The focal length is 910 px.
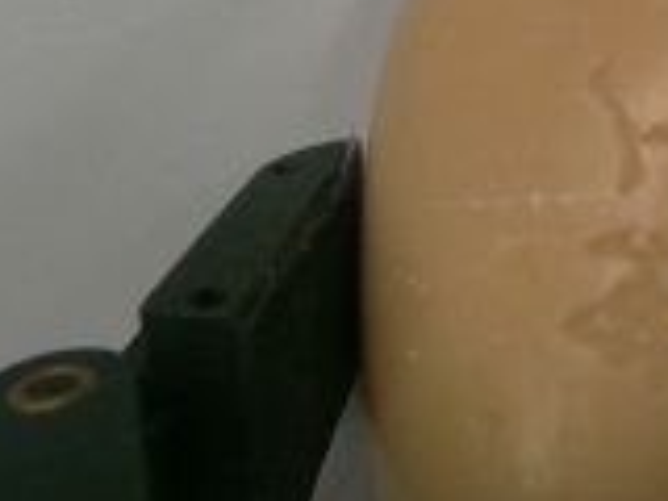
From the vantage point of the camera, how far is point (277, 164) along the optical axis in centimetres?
9.3

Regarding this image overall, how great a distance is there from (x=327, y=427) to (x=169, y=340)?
0.021 metres

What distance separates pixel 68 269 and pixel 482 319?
2.53 inches

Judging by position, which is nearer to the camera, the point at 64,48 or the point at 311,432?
the point at 311,432

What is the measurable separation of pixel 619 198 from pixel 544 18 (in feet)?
0.062

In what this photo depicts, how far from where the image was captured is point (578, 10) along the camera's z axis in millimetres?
78

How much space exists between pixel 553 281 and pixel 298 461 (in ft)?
0.085

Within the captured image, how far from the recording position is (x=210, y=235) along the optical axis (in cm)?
8.2

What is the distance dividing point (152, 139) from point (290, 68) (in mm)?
19

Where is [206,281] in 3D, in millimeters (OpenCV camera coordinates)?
(-9, 2, 74)

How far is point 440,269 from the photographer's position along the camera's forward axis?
7.5 centimetres

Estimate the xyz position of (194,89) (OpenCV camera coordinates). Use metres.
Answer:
(-0.018, -0.021, 0.123)

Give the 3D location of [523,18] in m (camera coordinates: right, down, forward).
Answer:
(0.017, -0.021, 0.079)

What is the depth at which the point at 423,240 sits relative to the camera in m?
0.077

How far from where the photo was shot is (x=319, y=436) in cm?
8.3

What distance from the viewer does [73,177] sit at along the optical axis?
0.123 meters

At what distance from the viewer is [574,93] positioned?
0.245 feet

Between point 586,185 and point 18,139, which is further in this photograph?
point 18,139

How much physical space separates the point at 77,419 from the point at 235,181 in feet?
0.175

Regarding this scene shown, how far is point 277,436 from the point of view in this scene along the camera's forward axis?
75 millimetres

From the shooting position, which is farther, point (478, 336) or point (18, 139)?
point (18, 139)
